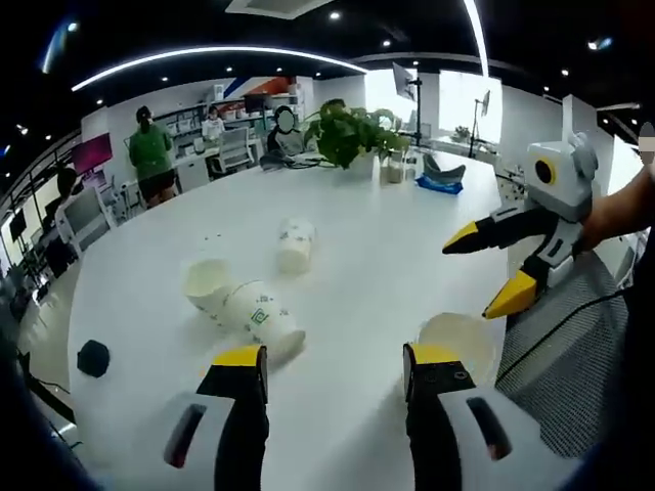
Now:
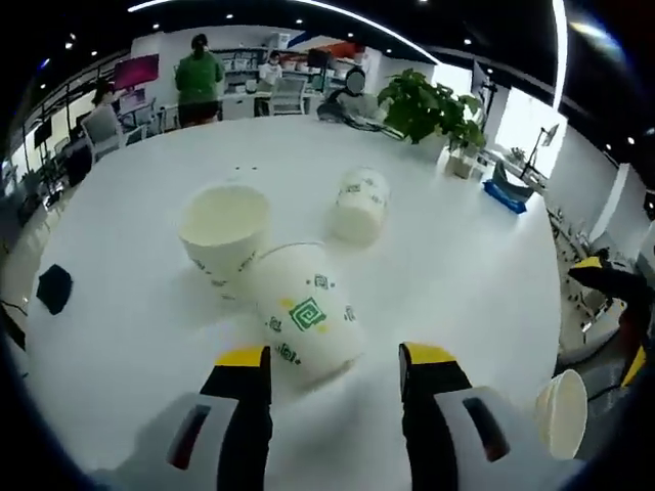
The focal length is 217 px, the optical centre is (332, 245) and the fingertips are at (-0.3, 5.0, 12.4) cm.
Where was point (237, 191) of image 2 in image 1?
[211, 260]
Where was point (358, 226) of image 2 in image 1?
[291, 261]
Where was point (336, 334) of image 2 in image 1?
[276, 323]
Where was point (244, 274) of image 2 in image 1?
[226, 307]
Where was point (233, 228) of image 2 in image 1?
[215, 282]
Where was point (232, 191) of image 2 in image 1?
[207, 263]
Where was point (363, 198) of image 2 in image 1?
[291, 241]
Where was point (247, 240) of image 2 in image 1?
[224, 287]
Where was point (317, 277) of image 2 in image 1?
[262, 297]
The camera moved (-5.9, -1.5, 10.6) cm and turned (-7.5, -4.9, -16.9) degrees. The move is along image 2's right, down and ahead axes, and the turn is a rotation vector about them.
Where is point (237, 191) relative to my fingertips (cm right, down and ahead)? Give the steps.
In image 1: (211, 260)
Lens distortion: too large to triangulate
Estimated depth ≈ 15.4 cm
Right of the camera ≈ -7.3 cm
Down from the camera ≈ -4.2 cm
Offset = (right, down, depth) − fingertips = (-7.3, -4.2, 15.4) − (-0.3, 5.0, 12.4) = (-7.0, -9.2, 3.0) cm
Is that point where the fingertips would close? no
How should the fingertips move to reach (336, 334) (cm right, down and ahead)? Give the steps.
In image 1: (276, 323)
Lens distortion: small
Without the rotation = (276, 323) rotated by (7.5, 4.9, 16.9) degrees = (282, 276)
Disparity in y = 276 − 334 = -58 px
Pixels from centre = 276 − 245 = 31 px
Depth = (focal length × move down − pixels from centre × move ahead) / disparity = (217 × (-1.5) − 31 × 10.6) / (-58) = (-325.5 − 328.6) / (-58) = -654.1 / (-58) = 11.3 cm
Right of the camera ≈ 0.2 cm
Down from the camera ≈ 4.9 cm
Offset = (right, down, depth) − fingertips = (0.2, 4.9, 11.3) − (-0.3, 5.0, 12.4) = (0.5, -0.1, -1.1) cm
Is that point where the fingertips would close? yes
